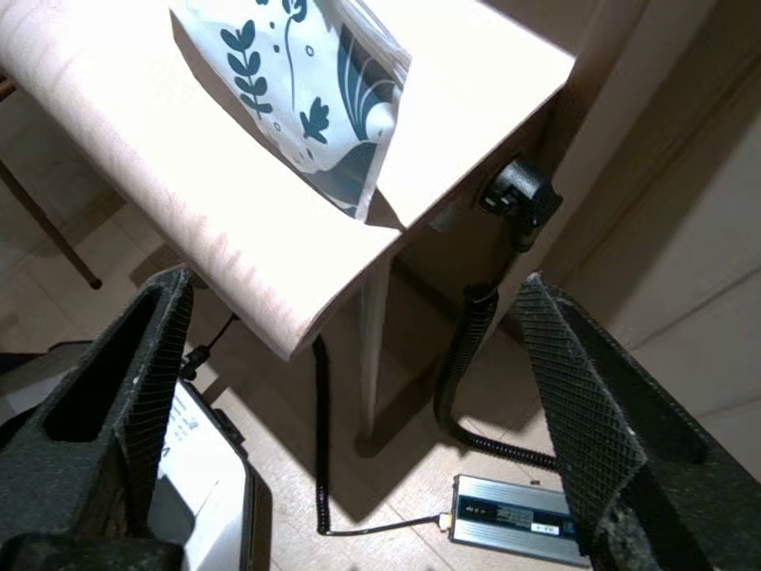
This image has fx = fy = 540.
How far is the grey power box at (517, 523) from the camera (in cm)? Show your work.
Actual size: about 11.3 cm
Edge pixels: (511, 553), (525, 485)
Size in the image = sqrt((525 - 511)^2 + (553 - 485)^2) = 69 px
Distance from the camera = focal length * actual size / size in the image = 540 * 11.3 / 69 = 88.4 cm
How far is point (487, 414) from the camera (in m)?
0.999
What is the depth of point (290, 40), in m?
0.212
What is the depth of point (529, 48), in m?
0.292
